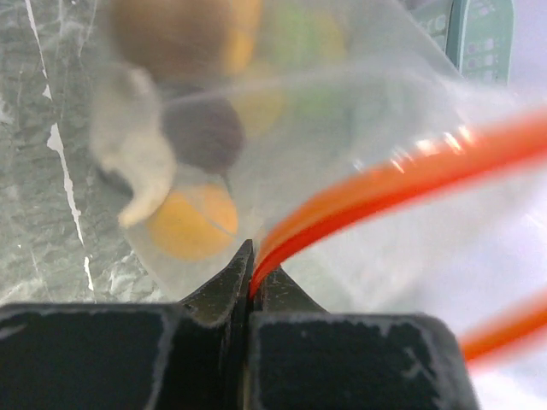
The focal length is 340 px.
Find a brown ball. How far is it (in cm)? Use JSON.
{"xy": [175, 38], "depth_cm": 31.0}
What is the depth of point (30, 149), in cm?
25.5
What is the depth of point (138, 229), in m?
0.314
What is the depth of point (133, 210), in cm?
30.8
